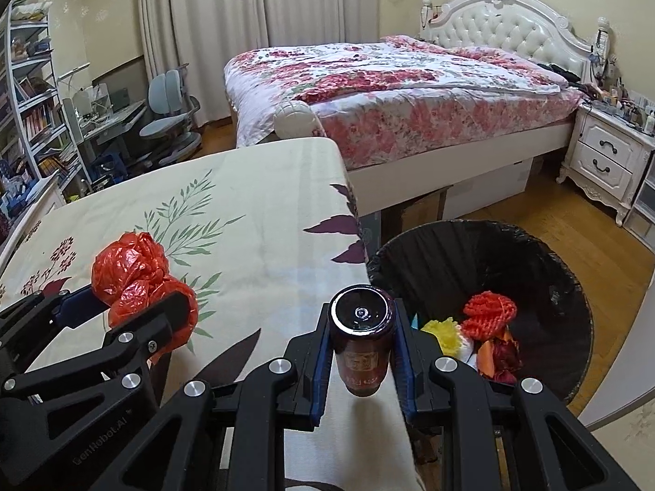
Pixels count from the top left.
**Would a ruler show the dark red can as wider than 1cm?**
Yes.

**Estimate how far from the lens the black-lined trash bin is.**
35.4cm.

